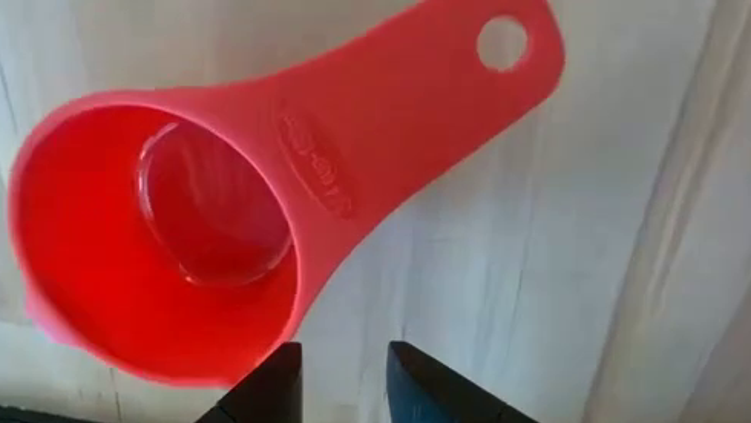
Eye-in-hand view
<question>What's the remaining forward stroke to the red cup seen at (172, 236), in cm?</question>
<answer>6.6</answer>
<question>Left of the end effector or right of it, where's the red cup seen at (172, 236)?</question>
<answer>left</answer>
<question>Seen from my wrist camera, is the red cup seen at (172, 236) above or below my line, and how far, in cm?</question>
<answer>1.2 up</answer>
